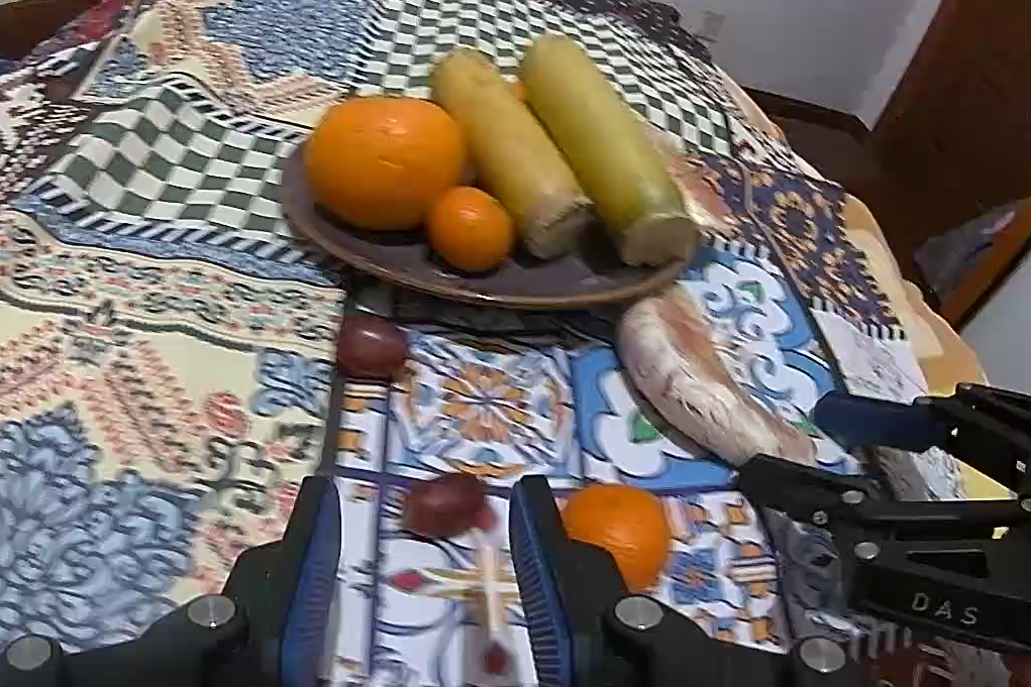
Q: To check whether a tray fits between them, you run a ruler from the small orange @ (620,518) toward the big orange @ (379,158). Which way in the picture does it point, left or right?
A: left
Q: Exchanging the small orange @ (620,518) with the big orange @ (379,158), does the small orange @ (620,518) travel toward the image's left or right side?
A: left
